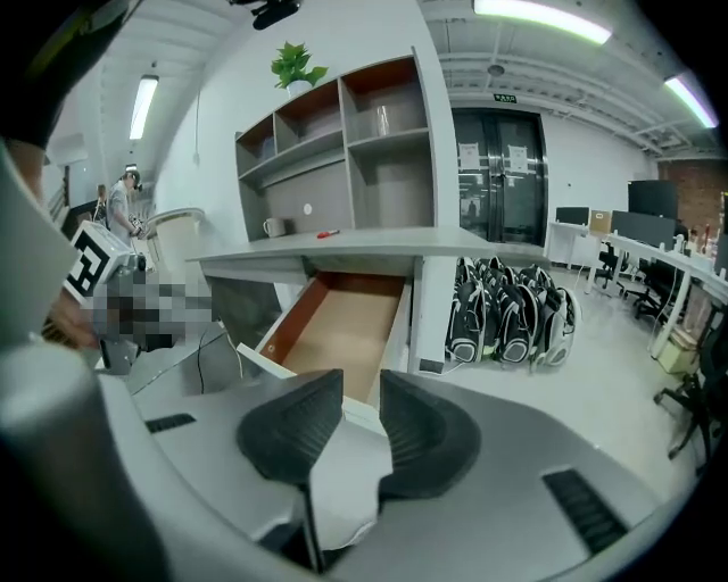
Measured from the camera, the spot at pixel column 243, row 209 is 0.715 m away.
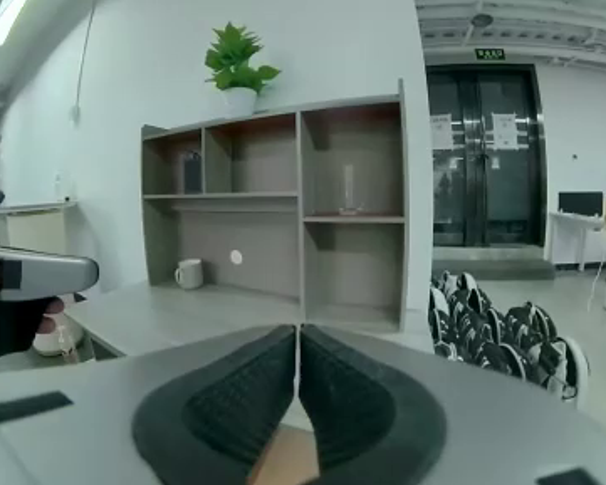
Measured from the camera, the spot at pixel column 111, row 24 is 0.957 m away.
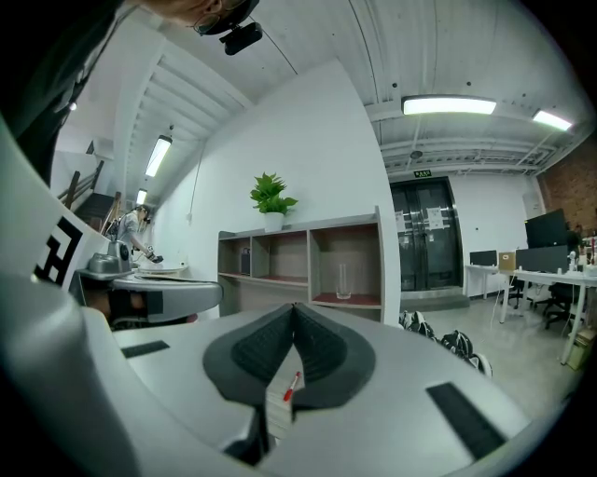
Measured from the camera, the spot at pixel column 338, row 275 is 0.578 m away.
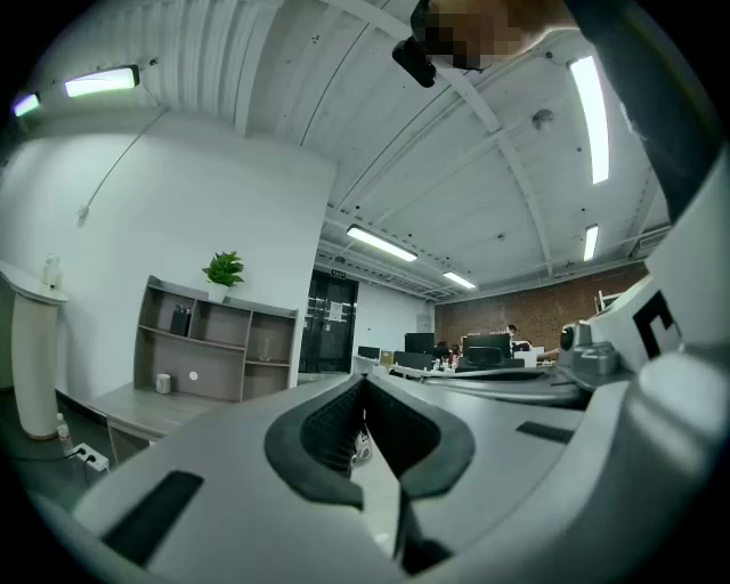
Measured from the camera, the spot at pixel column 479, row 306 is 4.508 m away.
